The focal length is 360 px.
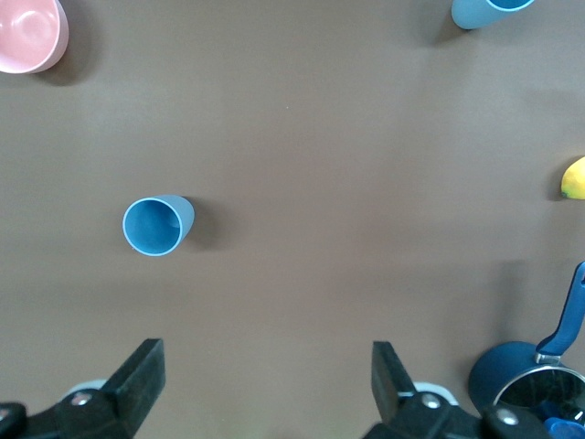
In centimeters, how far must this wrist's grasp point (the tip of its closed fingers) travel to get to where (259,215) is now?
40.9

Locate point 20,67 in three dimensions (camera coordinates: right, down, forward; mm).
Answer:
(-387, -217, 496)

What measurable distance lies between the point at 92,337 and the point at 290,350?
34.3cm

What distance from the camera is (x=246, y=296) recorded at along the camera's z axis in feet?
1.94

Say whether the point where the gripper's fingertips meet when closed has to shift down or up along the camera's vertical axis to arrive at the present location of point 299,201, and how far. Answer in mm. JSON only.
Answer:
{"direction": "up", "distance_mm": 90}

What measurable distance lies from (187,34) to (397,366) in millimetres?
540

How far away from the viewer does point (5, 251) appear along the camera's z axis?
22.70 inches

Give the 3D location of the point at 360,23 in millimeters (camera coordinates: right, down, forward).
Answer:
(95, -286, 509)

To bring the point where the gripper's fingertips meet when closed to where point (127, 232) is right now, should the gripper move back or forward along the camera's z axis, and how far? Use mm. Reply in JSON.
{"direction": "forward", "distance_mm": 294}

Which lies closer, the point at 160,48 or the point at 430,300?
the point at 160,48

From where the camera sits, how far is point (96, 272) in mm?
584

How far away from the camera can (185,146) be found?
0.54 m

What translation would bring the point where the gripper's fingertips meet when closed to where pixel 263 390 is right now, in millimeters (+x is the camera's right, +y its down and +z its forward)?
(-45, 242, 465)

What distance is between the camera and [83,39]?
513mm

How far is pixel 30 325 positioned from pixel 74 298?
9.5 cm

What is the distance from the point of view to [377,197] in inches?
22.01

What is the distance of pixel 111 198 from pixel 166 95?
184 millimetres

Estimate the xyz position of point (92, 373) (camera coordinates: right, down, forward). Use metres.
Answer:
(-0.358, 0.271, 0.621)

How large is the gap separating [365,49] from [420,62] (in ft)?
0.28

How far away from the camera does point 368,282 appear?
23.13 inches

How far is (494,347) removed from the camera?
2.006 feet

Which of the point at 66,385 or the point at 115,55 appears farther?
the point at 66,385

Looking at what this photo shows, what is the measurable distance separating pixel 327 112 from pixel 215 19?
210 mm

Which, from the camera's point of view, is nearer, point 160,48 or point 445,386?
point 160,48

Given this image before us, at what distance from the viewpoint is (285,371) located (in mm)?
621
